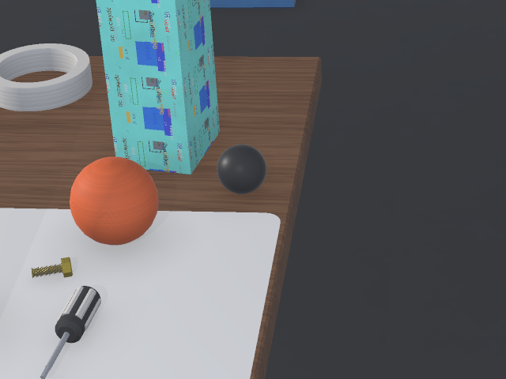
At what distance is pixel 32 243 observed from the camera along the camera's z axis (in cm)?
98.8

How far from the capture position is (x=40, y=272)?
3.084 feet

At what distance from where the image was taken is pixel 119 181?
3.091 ft

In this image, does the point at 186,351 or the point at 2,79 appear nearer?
the point at 186,351

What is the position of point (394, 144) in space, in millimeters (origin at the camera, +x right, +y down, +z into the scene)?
(264, -83, 2407)

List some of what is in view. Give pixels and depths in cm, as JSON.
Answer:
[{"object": "bolt", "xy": [54, 269], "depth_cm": 94.2}]

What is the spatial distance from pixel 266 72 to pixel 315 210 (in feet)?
3.297

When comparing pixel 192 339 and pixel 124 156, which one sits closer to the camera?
pixel 192 339

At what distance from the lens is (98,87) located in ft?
4.012

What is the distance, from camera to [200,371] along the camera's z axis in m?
0.842

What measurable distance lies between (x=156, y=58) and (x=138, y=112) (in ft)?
0.177

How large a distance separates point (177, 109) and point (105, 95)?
0.187m

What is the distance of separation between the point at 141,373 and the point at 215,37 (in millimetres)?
2088

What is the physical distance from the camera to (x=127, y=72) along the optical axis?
103.5cm

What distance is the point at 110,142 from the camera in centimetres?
112.5

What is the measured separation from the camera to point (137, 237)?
96.6 centimetres

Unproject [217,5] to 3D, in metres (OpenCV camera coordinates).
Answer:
(-0.084, -0.431, 3.019)

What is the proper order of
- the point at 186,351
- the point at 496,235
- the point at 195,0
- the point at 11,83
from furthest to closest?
the point at 496,235 > the point at 11,83 > the point at 195,0 > the point at 186,351
